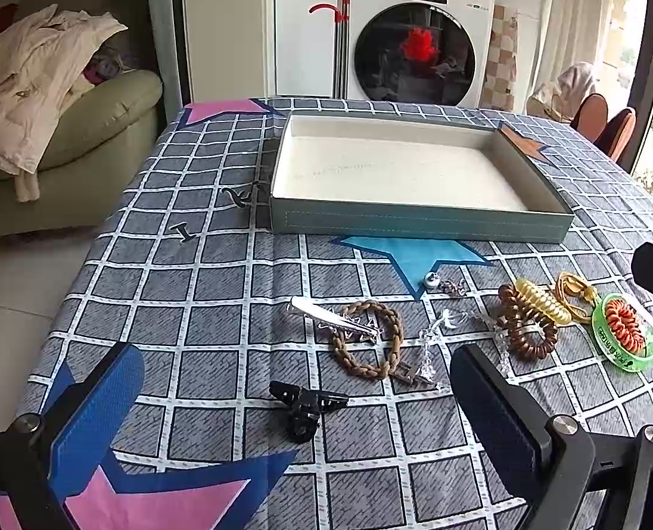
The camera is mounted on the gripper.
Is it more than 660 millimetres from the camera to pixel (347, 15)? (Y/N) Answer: Y
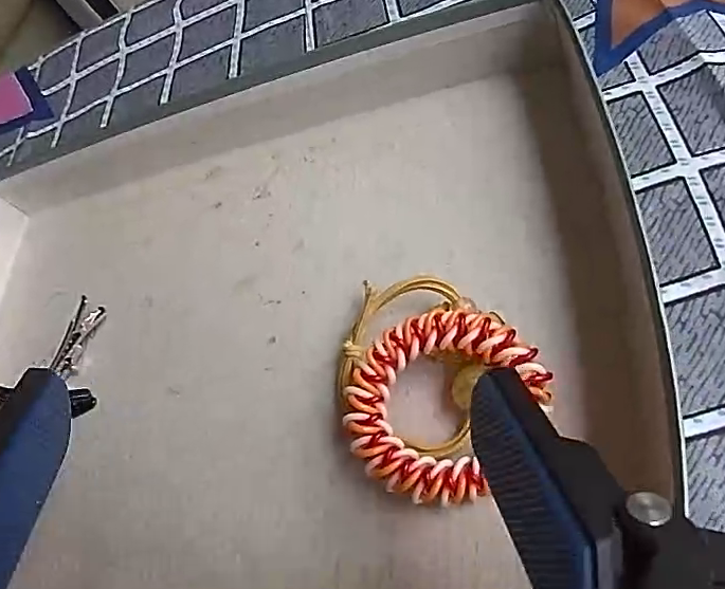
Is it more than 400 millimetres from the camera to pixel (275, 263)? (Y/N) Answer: N
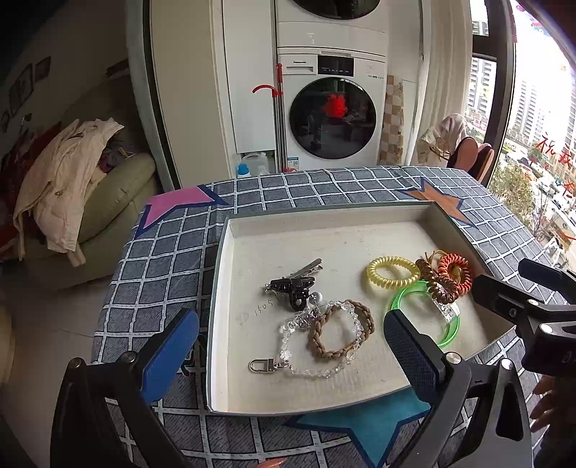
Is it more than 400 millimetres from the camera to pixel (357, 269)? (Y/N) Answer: N
